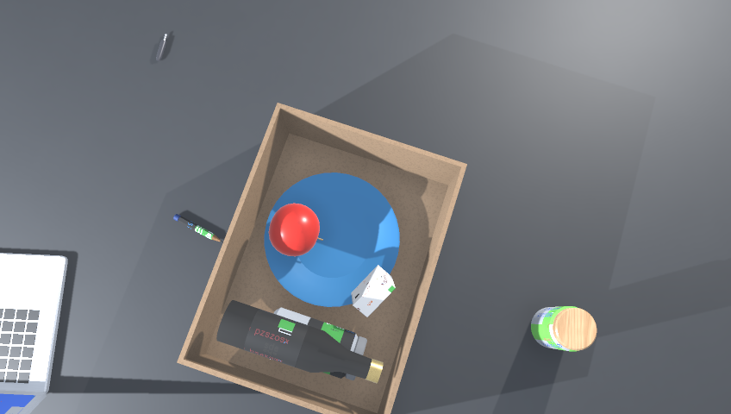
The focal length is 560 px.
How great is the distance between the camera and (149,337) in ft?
2.92

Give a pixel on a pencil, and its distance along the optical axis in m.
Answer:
(196,228), 0.914 m

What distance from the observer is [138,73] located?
975 mm

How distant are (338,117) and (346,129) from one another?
5.31 inches

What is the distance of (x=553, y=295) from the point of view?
913 millimetres

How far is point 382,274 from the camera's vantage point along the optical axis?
83.4 centimetres

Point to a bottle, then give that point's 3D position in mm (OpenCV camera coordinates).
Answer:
(291,342), at (-100, 185, 760)

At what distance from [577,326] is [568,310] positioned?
0.03 meters

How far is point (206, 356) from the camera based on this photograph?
0.86 meters

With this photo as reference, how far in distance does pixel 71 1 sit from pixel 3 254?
1.507ft

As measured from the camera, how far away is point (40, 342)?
2.863ft

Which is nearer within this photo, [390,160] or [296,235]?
[296,235]

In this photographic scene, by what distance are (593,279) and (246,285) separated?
570 millimetres

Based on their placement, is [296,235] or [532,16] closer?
[296,235]

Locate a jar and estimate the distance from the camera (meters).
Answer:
(564, 328), 0.793 meters

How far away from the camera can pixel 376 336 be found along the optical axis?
0.89 m

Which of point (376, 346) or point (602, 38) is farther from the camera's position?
point (602, 38)

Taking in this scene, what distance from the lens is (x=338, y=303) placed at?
881 millimetres

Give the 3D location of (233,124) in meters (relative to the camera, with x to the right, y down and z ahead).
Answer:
(-0.228, -0.142, 0.960)

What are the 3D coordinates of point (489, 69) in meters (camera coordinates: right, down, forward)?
(0.219, -0.244, 0.988)

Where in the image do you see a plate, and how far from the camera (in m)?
(345, 235), 0.919 m
